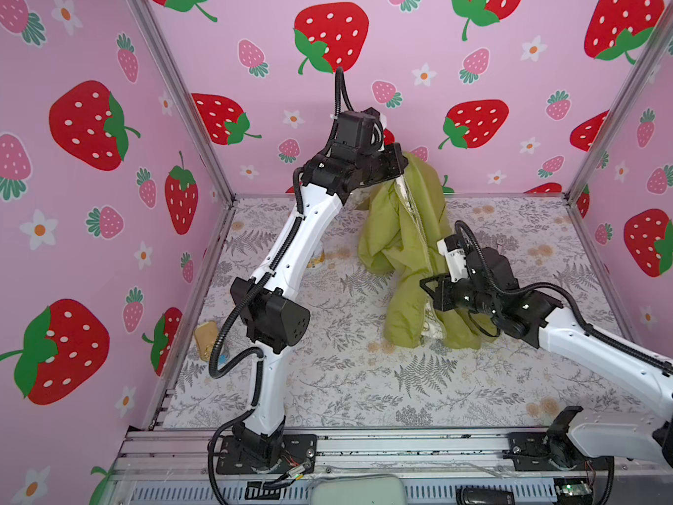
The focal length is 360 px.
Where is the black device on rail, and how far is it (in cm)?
(465, 496), 71.2 cm
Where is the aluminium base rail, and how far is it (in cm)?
(530, 453), 75.1 cm
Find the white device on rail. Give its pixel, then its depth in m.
(342, 489), 0.685 m
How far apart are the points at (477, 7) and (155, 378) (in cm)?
117.0
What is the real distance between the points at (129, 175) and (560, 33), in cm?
106.5
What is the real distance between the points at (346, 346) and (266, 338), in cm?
35.8
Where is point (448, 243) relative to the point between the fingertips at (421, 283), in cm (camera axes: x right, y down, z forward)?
4.8, -9.2, -7.5
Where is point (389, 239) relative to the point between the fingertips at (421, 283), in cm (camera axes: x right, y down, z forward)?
-6.9, -9.6, 8.5
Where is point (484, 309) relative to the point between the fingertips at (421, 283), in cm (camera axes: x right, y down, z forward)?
9.9, 2.6, -14.7
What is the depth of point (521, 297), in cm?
62.0
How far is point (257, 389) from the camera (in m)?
0.603
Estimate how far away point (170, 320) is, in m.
0.944
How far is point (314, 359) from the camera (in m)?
0.891
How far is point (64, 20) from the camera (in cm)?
63.2
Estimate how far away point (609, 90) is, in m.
0.986
